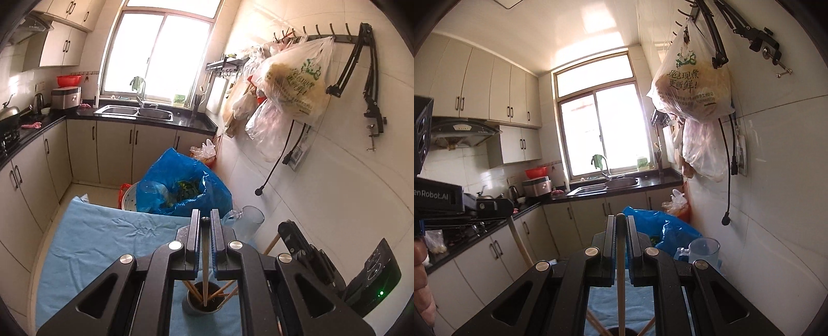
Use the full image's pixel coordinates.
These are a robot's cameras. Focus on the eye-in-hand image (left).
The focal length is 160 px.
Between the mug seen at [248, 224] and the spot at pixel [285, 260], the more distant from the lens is the mug seen at [248, 224].
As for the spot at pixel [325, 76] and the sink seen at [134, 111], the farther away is the sink seen at [134, 111].
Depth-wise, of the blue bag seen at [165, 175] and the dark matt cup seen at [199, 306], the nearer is the dark matt cup.
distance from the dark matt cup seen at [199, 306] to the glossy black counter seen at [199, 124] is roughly 145.0 cm
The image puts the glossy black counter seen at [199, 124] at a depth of 149.0 cm.
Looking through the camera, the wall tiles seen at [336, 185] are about 36.4 cm away.
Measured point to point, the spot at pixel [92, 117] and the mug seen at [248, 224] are 142.2 cm apart.
